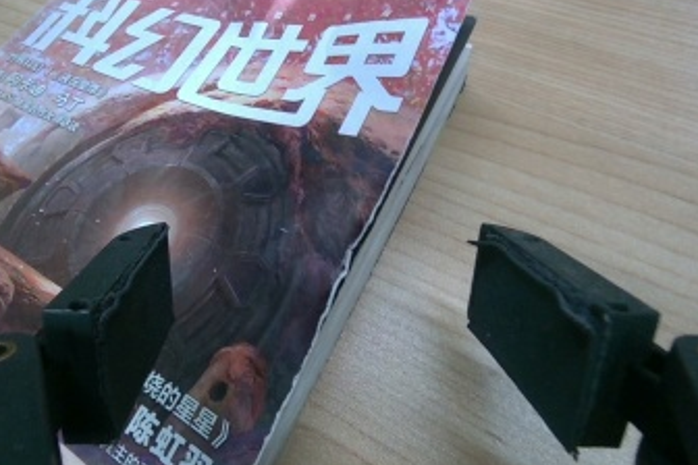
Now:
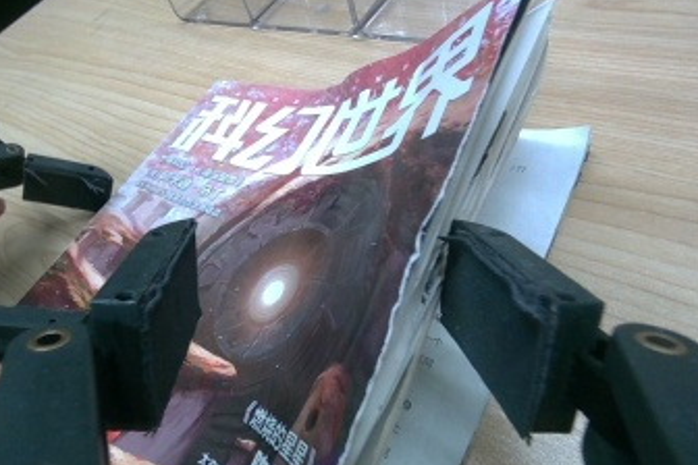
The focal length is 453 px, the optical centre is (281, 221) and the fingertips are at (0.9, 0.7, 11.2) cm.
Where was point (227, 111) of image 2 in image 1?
[93, 6]
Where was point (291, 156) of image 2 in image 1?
[166, 72]
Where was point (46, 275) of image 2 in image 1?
out of view
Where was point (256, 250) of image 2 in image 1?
[121, 178]
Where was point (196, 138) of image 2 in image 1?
[54, 35]
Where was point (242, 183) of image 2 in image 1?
[105, 94]
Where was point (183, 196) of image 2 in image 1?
[35, 104]
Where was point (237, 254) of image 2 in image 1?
[98, 179]
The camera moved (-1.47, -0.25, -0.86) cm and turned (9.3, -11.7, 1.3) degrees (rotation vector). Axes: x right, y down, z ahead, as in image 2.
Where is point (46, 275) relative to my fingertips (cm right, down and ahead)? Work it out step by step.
Match in image 1: out of view, so can't triangulate
Estimated depth ≈ 21.1 cm
Right of the camera = (x − centre x) × depth ÷ focal length = (46 − 281) × 21.1 ÷ 453 = -10.9 cm
Down from the camera = (y − centre y) × depth ÷ focal length = (275 − 221) × 21.1 ÷ 453 = 2.5 cm
Offset = (right, down, depth) − fingertips = (-10.9, 2.5, 21.1) − (0.9, 0.7, 11.2) = (-11.8, 1.8, 9.9) cm
Between the fingers? no
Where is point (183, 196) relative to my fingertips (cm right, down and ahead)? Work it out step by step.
Match in image 1: (35, 104)
Lens distortion: small
Corrected for the turn = (35, 104) rotated by (-9.3, 11.7, -1.3) degrees = (147, 190)
Disparity in x = 147 − 183 = -36 px
Pixels from centre = 147 − 281 = -134 px
Depth = (focal length × move right − pixels from centre × move ahead) ÷ disparity = (453 × (-1.47) − (-134) × (-0.86)) ÷ (-36) = (-665.91 − 115.24) ÷ (-36) = -781.15 ÷ (-36) = 21.7 cm
Right of the camera = (x − centre x) × depth ÷ focal length = (183 − 281) × 21.7 ÷ 453 = -4.7 cm
Down from the camera = (y − centre y) × depth ÷ focal length = (196 − 221) × 21.7 ÷ 453 = -1.2 cm
Offset = (right, down, depth) − fingertips = (-4.7, -1.2, 21.7) − (0.9, 0.7, 11.2) = (-5.6, -1.9, 10.5) cm
Between the fingers? no
